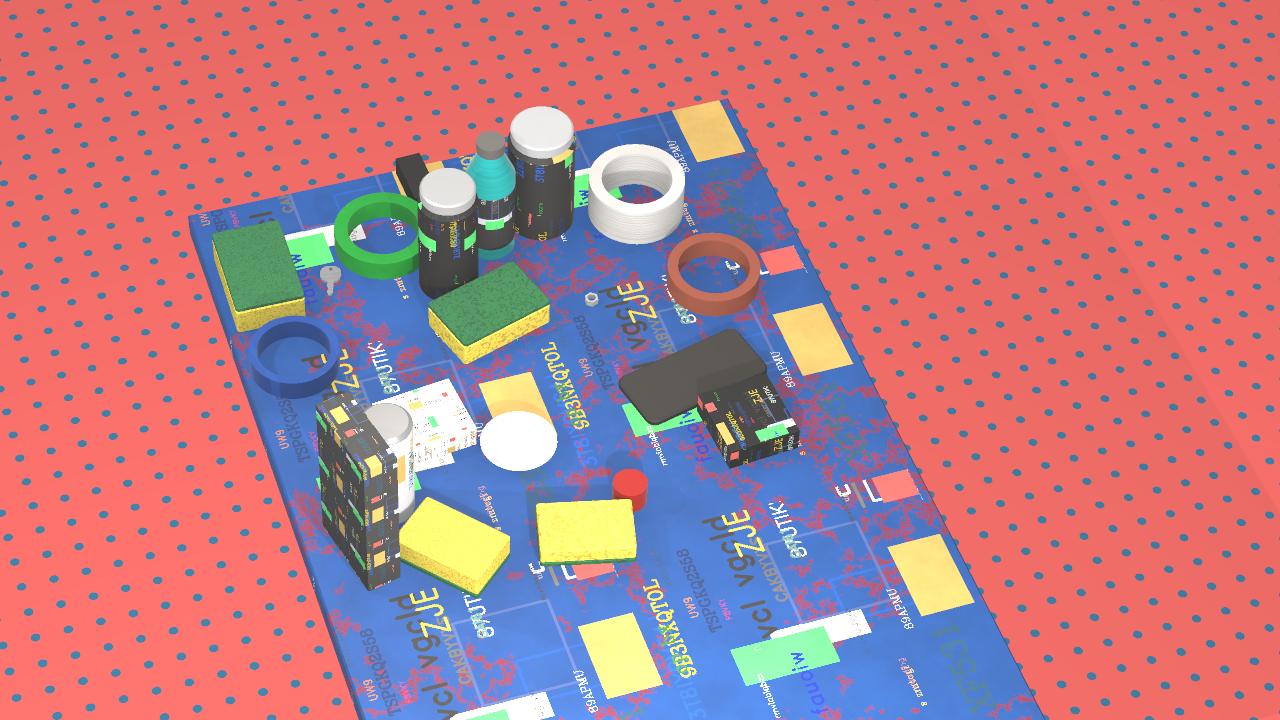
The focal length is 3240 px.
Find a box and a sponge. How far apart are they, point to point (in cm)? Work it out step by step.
Box: at (748, 421), depth ~ 327.3 cm
Sponge: at (489, 312), depth ~ 334.8 cm
Offset in the image plane ~ 28.8 cm
Depth offset = 334.8 - 327.3 = 7.5 cm
Straight-line distance = sqrt(offset in the image plane**2 + depth offset**2) = sqrt(28.8**2 + 7.5**2) = 29.8 cm
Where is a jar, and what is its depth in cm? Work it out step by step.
Location: (447, 231)
Edge pixels: (418, 233), (477, 233)
Size in pixels = 477 - 418 = 59 px
True size ~ 6.1 cm
Distance from the camera = focal length * true size / size in pixels = 3240 * 6.1 / 59 = 335.0 cm
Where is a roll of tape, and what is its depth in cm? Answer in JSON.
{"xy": [367, 212], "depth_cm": 346.5}
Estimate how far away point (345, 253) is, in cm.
341.3
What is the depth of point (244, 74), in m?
4.47
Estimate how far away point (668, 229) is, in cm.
346.9
